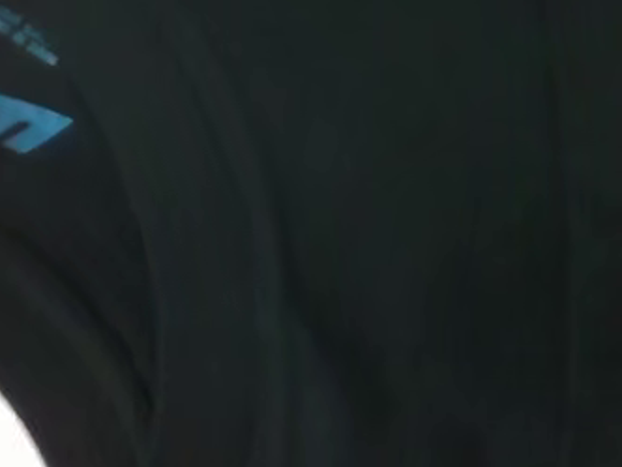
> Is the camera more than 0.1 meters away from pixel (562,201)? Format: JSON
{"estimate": true}
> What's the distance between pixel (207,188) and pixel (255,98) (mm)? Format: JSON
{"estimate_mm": 22}
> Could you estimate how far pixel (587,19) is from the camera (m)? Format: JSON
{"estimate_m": 0.214}
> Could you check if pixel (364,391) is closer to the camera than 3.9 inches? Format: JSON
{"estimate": false}
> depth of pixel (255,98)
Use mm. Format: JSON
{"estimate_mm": 238}
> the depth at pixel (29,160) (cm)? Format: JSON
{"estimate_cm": 25.6}
